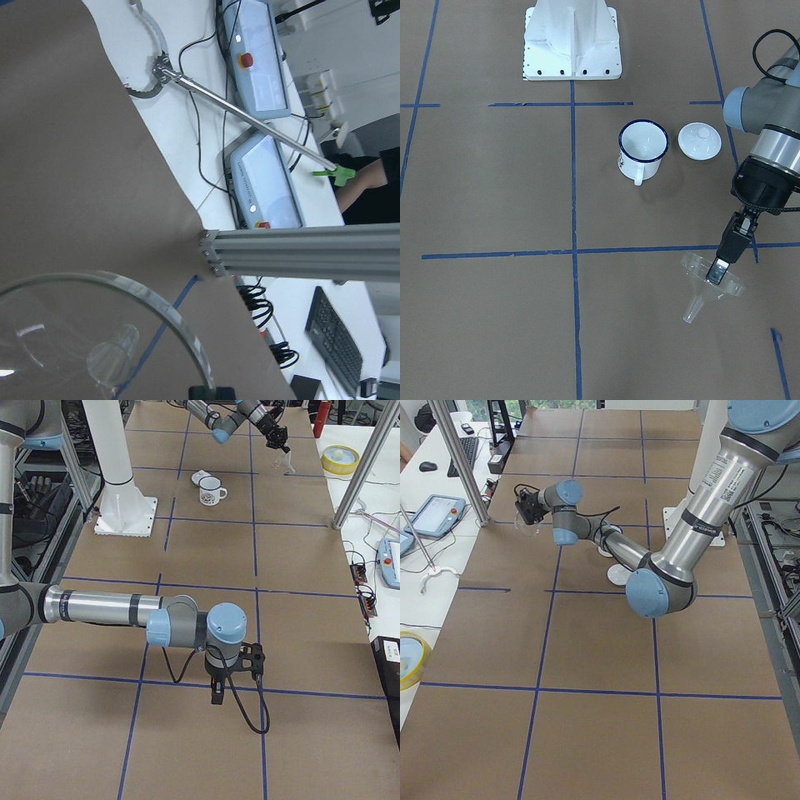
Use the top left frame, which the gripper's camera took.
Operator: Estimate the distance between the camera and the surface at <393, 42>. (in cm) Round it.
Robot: Roughly 201 centimetres.
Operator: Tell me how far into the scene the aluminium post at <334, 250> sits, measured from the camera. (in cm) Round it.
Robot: Roughly 44 centimetres.
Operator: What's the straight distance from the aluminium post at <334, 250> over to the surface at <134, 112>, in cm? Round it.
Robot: Roughly 28 centimetres.
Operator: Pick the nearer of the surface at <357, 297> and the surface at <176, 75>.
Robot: The surface at <176, 75>.
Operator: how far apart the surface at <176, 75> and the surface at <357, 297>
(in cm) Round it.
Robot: Roughly 105 centimetres.
